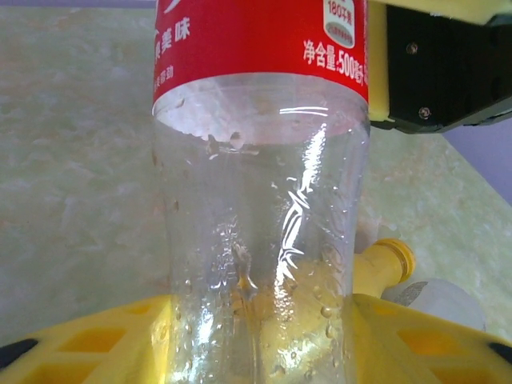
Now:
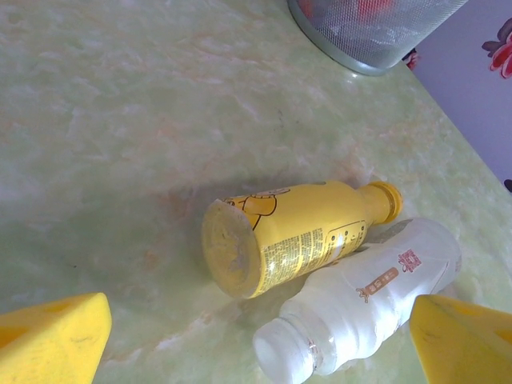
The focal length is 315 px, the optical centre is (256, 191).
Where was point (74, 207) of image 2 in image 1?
[67, 309]
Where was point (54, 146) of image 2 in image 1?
[46, 242]
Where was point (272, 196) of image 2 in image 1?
hidden
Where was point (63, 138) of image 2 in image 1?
[56, 232]
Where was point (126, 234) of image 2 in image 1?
hidden
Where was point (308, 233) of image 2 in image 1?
hidden
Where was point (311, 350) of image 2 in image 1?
out of view
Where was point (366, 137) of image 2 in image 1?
[370, 183]
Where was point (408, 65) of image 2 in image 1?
hidden
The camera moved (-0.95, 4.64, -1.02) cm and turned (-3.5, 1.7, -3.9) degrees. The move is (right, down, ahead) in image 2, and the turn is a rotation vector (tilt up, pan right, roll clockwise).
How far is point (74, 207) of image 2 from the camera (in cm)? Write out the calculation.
In image 1: (67, 309)
Lens distortion: small
Corrected for the turn = (67, 309) rotated by (3.5, -1.7, 3.9) degrees = (51, 276)
Parallax in y = 276 - 207 = 69 px
Pixels from centre = 276 - 191 = 85 px
Depth = (focal length · move down - pixels from centre · move ahead) / parallax = (315 · 4.64 - 85 · (-1.02)) / 69 = (1461.6 - (-86.7)) / 69 = 1548.3 / 69 = 22.4 cm
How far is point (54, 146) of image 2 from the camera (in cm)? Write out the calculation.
In image 1: (46, 242)
Lens distortion: small
Corrected for the turn = (46, 242) rotated by (3.5, -1.7, 3.9) degrees = (31, 208)
Parallax in y = 208 - 146 = 62 px
Pixels from centre = 208 - 191 = 17 px
Depth = (focal length · move down - pixels from centre · move ahead) / parallax = (315 · 4.64 - 17 · (-1.02)) / 62 = (1461.6 - (-17.34)) / 62 = 1478.94 / 62 = 23.9 cm
